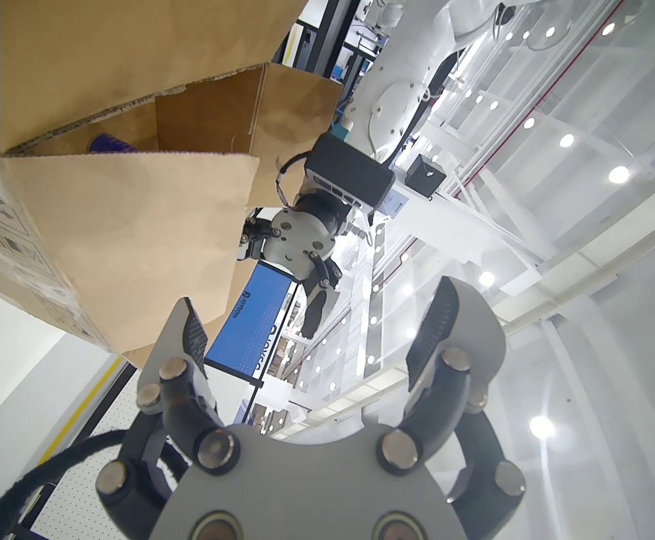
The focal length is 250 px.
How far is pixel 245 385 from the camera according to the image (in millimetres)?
2235

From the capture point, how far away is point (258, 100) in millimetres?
324

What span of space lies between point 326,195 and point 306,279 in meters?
0.098

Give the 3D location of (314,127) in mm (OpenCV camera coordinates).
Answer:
(-3, -230, 382)

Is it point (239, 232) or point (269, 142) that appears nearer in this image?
point (239, 232)

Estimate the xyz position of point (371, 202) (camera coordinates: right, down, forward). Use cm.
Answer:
(4.2, -5.2, 18.5)

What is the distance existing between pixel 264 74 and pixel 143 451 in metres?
0.379

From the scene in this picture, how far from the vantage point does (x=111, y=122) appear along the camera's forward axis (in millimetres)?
296

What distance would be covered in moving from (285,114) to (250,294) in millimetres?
2590

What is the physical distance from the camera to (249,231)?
0.827 feet

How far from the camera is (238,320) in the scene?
8.390ft

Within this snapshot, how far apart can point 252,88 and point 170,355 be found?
356 mm

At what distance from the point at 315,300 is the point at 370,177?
11.7cm

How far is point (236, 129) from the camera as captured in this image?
0.361 m

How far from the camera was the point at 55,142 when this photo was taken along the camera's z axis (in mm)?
240

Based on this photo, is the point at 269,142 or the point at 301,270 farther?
the point at 269,142

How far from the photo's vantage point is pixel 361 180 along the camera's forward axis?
7.18 inches

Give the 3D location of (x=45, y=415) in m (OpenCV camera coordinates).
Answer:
(-1.629, 0.862, 1.382)

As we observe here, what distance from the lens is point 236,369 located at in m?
2.264

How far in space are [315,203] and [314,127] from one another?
0.189 m
